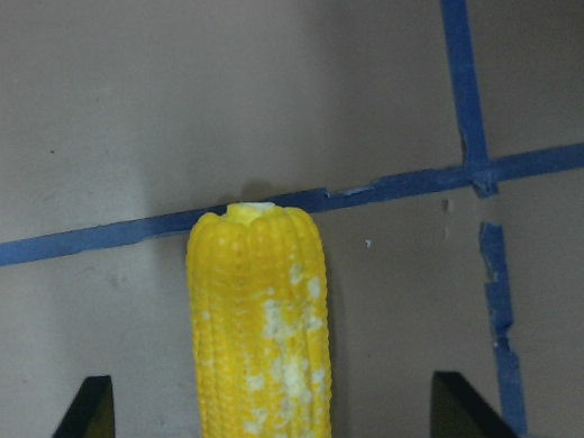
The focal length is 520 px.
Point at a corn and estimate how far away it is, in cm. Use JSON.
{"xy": [255, 258], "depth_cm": 17.6}
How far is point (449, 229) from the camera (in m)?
0.22
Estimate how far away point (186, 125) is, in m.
0.22
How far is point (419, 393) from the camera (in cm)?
22.4
